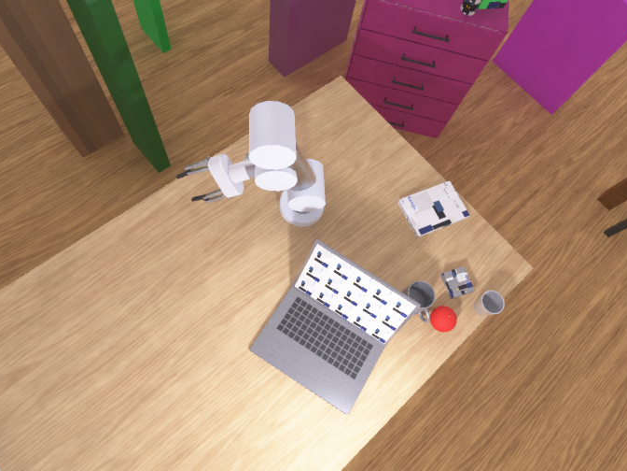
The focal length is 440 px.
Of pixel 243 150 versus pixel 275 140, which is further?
pixel 243 150

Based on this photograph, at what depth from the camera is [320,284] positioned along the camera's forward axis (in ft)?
4.13

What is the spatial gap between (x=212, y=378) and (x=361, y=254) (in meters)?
0.57

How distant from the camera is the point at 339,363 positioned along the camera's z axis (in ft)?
4.08

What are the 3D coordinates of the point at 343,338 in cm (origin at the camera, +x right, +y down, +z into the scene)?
(8.8, 29.9, 127.1)

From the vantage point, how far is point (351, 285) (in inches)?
47.76

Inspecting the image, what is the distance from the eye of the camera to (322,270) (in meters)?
1.23

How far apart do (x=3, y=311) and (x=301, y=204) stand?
33.74 inches

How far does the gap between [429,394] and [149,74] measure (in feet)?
7.33

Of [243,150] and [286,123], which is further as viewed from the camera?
[243,150]

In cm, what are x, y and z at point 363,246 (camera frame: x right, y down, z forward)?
(15.9, 3.5, 139.7)

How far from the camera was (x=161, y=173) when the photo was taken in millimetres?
2265

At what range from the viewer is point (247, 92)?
8.226ft

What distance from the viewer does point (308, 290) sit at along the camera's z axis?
1.29 m

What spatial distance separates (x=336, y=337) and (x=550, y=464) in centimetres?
144.2

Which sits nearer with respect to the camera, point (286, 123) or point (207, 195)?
point (286, 123)

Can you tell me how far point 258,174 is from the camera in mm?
1104
